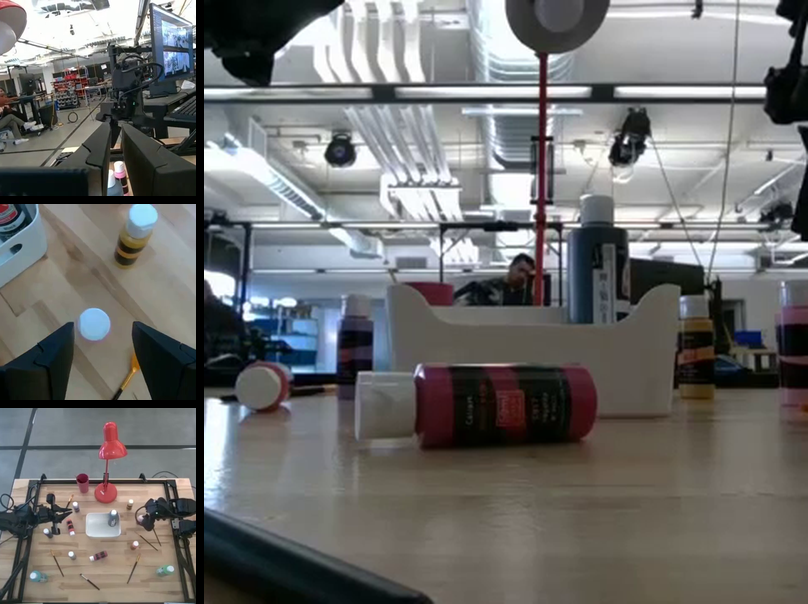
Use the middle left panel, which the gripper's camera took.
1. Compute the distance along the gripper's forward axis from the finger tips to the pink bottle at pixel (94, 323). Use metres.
0.034 m
